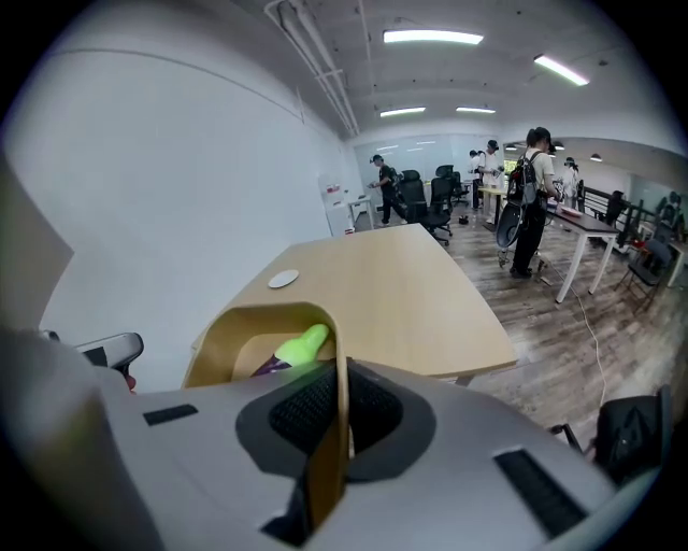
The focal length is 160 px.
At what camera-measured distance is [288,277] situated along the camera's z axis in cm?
74.6

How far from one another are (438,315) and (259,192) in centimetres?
120.2

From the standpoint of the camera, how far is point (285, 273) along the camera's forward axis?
30.83 inches

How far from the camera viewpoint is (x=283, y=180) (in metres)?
1.23

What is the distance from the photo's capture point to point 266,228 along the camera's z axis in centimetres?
101.4

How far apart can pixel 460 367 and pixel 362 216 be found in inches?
194.00

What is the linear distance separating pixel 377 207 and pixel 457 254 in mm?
3453

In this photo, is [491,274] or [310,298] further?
[491,274]

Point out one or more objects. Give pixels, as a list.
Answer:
- bent-wood container [259, 324]

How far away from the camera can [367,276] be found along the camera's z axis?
605 mm

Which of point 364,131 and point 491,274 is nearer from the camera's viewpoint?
point 491,274

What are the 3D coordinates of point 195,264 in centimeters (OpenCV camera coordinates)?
(-62.8, -5.9, 54.4)

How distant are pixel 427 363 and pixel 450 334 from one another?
9.3cm

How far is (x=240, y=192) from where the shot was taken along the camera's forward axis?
2.604 ft

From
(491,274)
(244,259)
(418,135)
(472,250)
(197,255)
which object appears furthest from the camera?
(418,135)

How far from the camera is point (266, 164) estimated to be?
1005 mm

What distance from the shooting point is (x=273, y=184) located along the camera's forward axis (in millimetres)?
1102

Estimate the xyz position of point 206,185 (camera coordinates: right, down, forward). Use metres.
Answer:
(-0.660, -0.447, 0.582)
